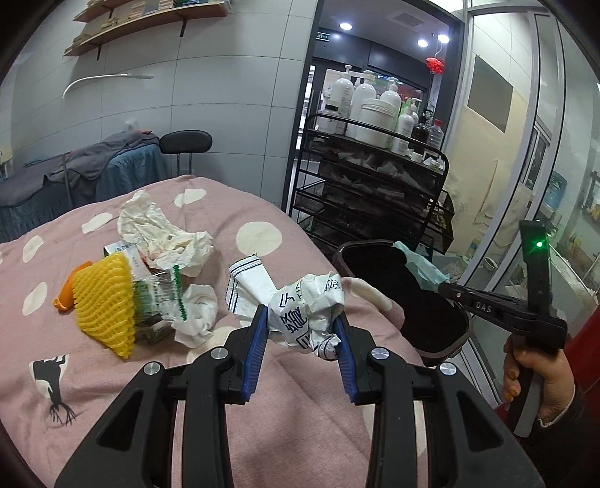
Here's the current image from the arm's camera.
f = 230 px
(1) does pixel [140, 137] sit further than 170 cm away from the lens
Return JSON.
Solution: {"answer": false}
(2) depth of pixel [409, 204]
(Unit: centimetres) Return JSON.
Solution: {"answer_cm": 64.3}
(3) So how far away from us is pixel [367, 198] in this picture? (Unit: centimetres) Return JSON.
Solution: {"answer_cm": 69.3}
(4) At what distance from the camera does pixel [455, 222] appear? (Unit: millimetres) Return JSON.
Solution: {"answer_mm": 1604}
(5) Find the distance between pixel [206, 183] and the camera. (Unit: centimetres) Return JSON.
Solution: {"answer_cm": 43.2}
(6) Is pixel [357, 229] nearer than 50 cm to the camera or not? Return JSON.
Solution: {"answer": false}
